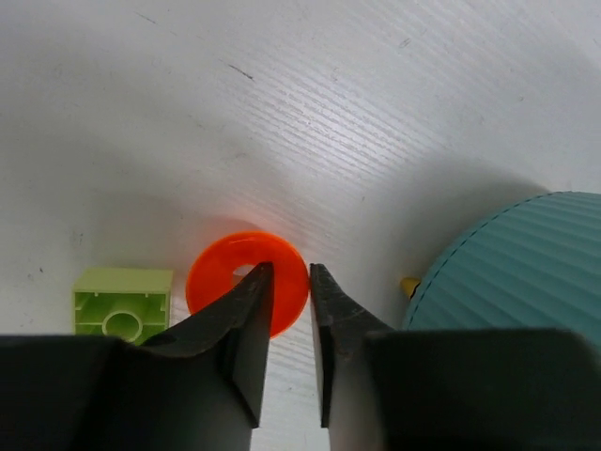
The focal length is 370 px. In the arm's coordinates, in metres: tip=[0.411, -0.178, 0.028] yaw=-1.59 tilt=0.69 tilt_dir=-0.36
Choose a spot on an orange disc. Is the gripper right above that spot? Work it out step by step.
Orange disc: pixel (235, 251)
Spot straight below the gripper: (288, 270)
Error right in the picture ≈ -0.021 m
Error up in the picture ≈ 0.010 m
Picture right, in the arm's axes = (cos(yaw), sin(yaw)) = (cos(-1.59), sin(-1.59)) = (-0.019, -1.000)
Picture up, in the arm's axes = (-sin(yaw), cos(yaw)) = (1.000, -0.019)
Move = error right * picture right + error up * picture up = -0.021 * (-0.019, -1.000) + 0.010 * (1.000, -0.019) = (0.010, 0.021) m
Target = tip + move = (0.411, -0.178) + (0.010, 0.021) = (0.421, -0.157) m
Length of the move = sqrt(0.010^2 + 0.021^2) = 0.023 m
Lined up (within 0.02 m)? 0.023 >= 0.02, so no
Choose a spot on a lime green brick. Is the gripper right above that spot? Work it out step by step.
Lime green brick: pixel (122, 303)
Spot straight below the gripper: (288, 270)
Error right in the picture ≈ -0.063 m
Error up in the picture ≈ -0.004 m
Picture right, in the arm's axes = (cos(yaw), sin(yaw)) = (cos(-1.59), sin(-1.59)) = (-0.019, -1.000)
Picture up, in the arm's axes = (-sin(yaw), cos(yaw)) = (1.000, -0.019)
Move = error right * picture right + error up * picture up = -0.063 * (-0.019, -1.000) + (-0.004) * (1.000, -0.019) = (-0.003, 0.063) m
Target = tip + move = (0.411, -0.178) + (-0.003, 0.063) = (0.408, -0.115) m
Length of the move = sqrt((-0.003)^2 + 0.063^2) = 0.063 m
Lined up (within 0.02 m)? 0.063 >= 0.02, so no
